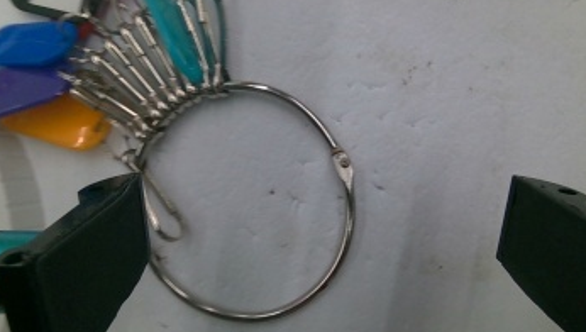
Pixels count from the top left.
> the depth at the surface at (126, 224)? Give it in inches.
3.2in
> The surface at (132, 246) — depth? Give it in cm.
8.4cm
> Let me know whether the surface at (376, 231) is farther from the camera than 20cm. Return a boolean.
false
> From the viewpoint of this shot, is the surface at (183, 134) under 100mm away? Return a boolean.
false
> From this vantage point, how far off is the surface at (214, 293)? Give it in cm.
14.0cm
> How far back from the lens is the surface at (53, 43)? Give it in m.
0.134m
